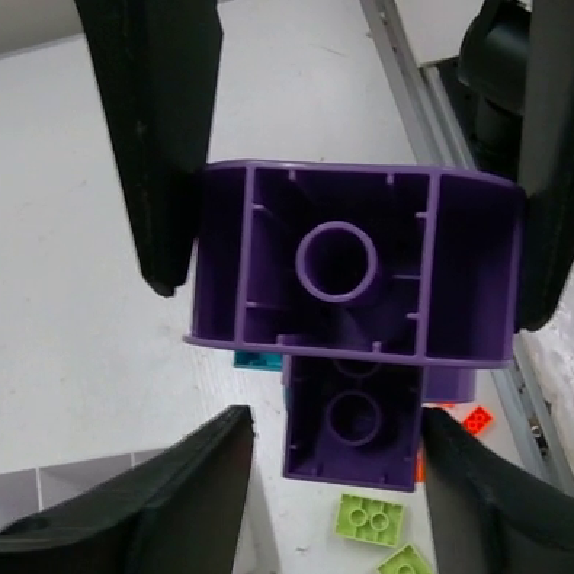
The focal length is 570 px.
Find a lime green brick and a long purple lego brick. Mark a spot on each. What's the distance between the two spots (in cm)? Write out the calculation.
Lime green brick: at (365, 519), depth: about 41.3 cm
Long purple lego brick: at (273, 269), depth: about 10.3 cm
Offset in the image plane: about 13.6 cm
Depth offset = 41.3 - 10.3 = 31.0 cm
Straight-line distance = sqrt(offset in the image plane^2 + depth offset^2) = sqrt(13.6^2 + 31.0^2) = 33.9 cm
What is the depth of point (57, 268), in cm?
51.4
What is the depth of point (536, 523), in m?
0.07
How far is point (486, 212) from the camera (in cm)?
10.6
